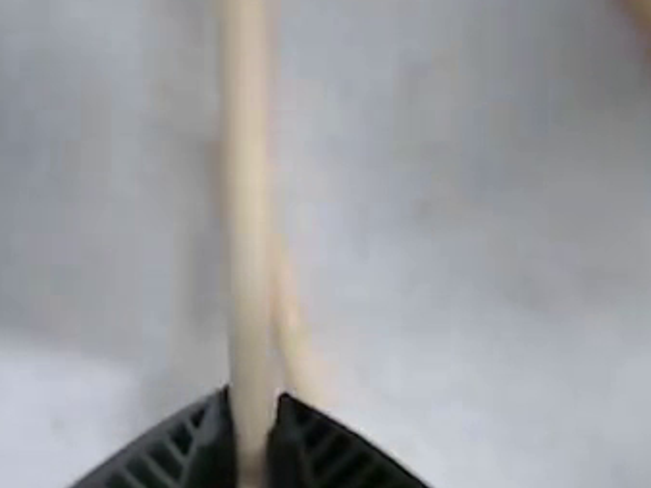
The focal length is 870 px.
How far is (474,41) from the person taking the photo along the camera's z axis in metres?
0.102

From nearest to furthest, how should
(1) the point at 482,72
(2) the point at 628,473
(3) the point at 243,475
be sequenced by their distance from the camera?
(1) the point at 482,72 < (3) the point at 243,475 < (2) the point at 628,473

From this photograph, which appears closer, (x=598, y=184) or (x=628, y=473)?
(x=598, y=184)

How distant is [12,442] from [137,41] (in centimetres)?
7.6

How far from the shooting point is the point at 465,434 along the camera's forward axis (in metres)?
0.142

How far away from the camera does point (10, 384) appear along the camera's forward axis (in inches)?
5.28

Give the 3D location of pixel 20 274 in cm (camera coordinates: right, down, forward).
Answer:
(-4.3, 0.4, 12.1)

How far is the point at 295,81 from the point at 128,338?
0.159ft

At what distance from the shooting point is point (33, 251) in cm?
11.9

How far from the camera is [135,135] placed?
0.109 meters

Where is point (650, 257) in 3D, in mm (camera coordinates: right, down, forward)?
(44, 2, 121)

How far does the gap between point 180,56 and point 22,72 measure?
0.019 meters

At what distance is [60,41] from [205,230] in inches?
1.21

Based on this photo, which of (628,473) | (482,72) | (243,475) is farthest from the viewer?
(628,473)

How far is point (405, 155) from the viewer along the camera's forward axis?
111mm

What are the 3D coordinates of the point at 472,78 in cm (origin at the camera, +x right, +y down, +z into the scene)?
(1.8, -2.0, 10.5)

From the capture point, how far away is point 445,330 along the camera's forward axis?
129 mm

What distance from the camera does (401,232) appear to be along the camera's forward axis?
118 mm

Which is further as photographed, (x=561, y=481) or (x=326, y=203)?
(x=561, y=481)

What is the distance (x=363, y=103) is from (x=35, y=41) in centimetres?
3.9

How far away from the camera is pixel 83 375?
0.133 metres

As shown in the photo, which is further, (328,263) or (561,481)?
(561,481)

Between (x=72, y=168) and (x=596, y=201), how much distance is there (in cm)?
6.8
